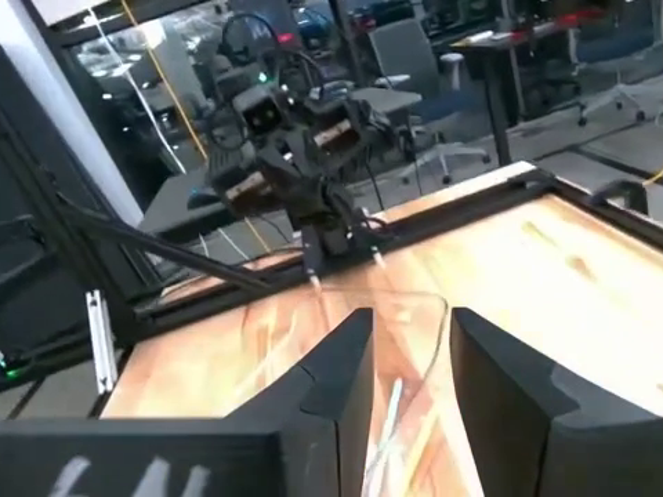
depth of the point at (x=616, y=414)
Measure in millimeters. 56
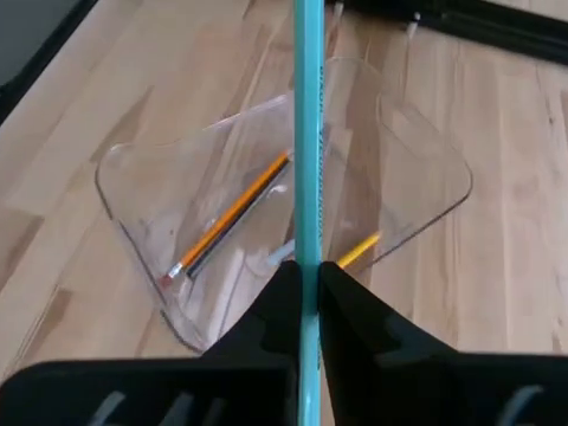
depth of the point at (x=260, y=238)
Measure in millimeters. 370
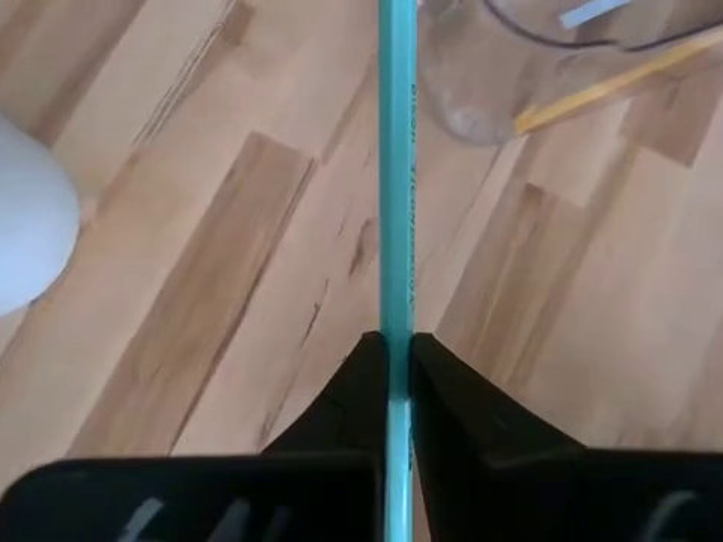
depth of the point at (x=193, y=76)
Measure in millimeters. 259
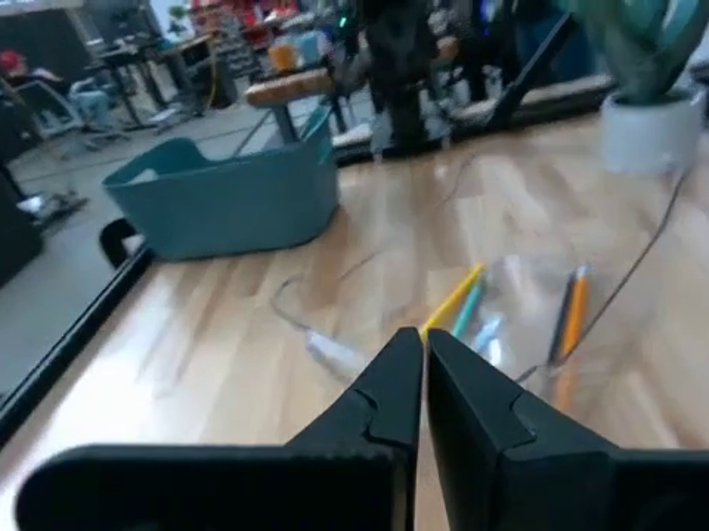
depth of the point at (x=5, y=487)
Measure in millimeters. 374
